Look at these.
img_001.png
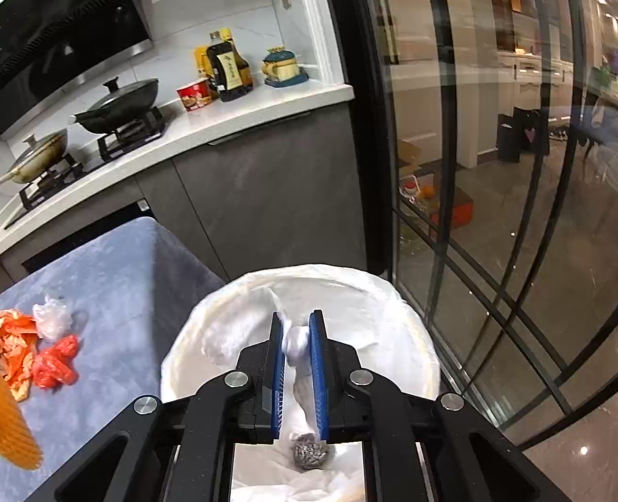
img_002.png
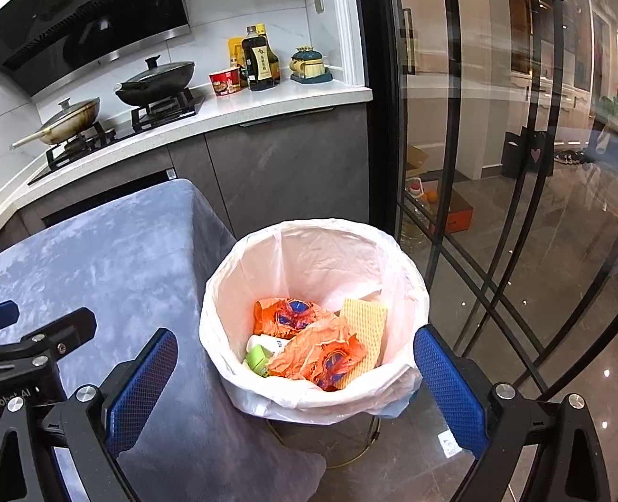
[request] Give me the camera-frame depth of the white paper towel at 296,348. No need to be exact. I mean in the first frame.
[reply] 4 inches.
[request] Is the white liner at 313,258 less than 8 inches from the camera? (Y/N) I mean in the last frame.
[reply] N.
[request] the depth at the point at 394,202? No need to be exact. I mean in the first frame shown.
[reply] 33 inches.
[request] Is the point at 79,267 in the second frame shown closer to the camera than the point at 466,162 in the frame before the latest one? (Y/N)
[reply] Y.
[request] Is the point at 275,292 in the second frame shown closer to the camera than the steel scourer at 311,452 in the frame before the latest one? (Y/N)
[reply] N.
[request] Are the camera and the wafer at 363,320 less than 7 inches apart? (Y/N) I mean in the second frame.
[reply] N.
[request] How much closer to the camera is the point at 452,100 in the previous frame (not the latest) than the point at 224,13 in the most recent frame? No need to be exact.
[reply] 20 inches.
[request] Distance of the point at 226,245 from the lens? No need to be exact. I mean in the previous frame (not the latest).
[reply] 36 inches.
